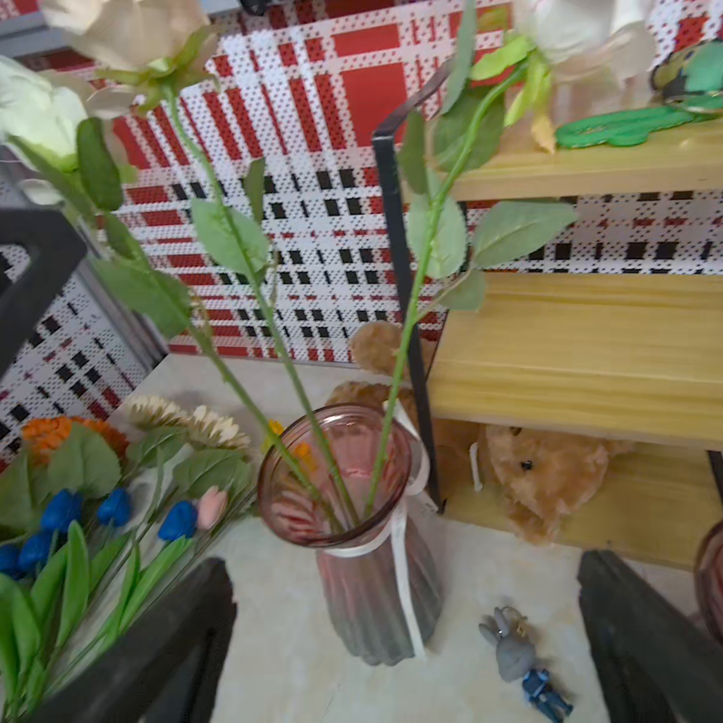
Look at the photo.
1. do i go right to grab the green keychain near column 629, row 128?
yes
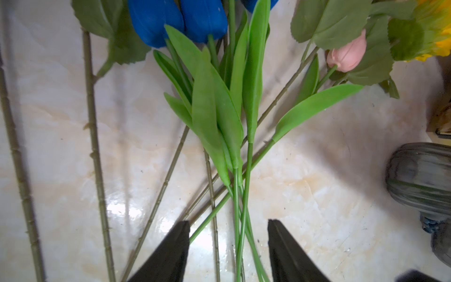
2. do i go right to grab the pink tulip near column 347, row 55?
yes
